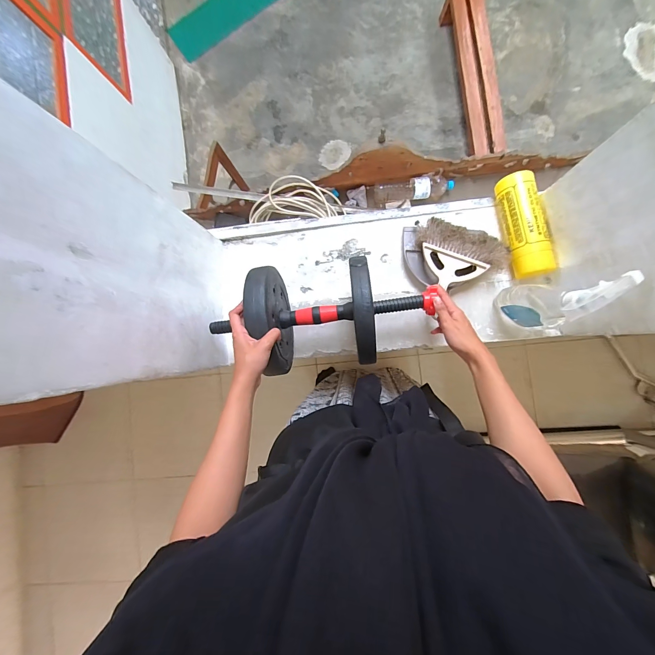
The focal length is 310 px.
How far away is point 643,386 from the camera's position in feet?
3.552

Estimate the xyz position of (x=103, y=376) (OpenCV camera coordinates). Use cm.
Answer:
(-24.5, 5.4, 33.9)

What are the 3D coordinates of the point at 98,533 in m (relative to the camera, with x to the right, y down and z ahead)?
(-0.935, 0.841, 1.269)

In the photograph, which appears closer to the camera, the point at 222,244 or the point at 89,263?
the point at 89,263

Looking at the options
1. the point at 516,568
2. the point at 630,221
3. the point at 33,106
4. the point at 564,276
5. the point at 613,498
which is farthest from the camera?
the point at 613,498

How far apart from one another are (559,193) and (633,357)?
941 mm

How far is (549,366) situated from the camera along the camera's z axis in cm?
113.2

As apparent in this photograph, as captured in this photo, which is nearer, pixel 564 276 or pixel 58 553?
pixel 564 276

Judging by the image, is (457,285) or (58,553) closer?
(457,285)

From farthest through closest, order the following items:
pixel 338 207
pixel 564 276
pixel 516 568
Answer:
pixel 338 207
pixel 564 276
pixel 516 568

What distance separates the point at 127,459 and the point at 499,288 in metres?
1.424

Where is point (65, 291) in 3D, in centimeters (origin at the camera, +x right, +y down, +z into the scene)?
(-25.5, -3.5, 30.2)

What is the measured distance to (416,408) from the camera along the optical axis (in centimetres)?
42.6

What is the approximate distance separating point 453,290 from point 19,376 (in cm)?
62.8

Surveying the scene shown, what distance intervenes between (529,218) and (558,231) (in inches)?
2.13

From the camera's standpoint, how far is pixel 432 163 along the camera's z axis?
1176 millimetres

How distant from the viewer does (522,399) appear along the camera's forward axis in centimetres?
113.8

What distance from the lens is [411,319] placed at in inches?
24.76

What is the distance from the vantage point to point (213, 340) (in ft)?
1.934

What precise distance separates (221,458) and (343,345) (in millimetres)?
342

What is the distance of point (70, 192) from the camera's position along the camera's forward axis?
316 millimetres

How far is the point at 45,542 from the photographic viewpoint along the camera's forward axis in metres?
1.280

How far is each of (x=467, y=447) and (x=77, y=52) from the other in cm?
258.1
